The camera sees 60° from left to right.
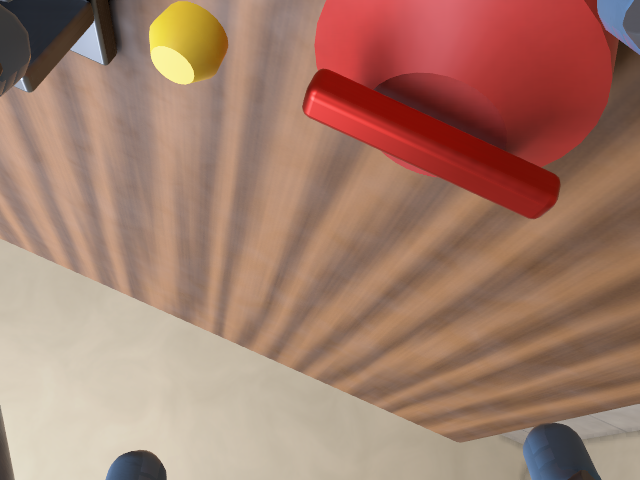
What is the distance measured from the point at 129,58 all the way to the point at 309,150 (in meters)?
0.12

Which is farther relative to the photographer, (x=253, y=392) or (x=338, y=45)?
(x=253, y=392)

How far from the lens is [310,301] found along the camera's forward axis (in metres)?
0.57

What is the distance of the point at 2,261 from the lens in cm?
326.8

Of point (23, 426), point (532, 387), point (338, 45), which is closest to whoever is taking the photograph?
point (338, 45)

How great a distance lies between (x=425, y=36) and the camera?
6.97 inches

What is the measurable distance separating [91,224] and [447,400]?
0.47 metres

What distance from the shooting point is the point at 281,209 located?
432 mm

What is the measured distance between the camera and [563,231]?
329mm

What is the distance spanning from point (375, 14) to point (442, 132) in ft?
0.15

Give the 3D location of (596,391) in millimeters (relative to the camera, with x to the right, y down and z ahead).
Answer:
(248, 136, 496)

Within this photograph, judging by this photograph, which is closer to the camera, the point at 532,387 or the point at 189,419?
the point at 532,387

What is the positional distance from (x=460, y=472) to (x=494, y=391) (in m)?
3.02

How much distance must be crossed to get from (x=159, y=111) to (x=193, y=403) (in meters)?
3.01

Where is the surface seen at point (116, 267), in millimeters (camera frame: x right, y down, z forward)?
(-264, 36, 718)

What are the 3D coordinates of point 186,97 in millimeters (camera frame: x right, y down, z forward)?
(-86, -92, 356)

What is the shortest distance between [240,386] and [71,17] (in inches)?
123.14

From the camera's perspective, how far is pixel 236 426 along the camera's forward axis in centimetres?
314.1

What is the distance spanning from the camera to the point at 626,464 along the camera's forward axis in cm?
257.0

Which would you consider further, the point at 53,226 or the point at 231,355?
the point at 231,355

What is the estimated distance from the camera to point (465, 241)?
1.231ft

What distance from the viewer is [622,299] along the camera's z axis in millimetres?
364

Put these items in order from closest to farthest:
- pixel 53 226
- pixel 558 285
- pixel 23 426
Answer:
1. pixel 558 285
2. pixel 53 226
3. pixel 23 426
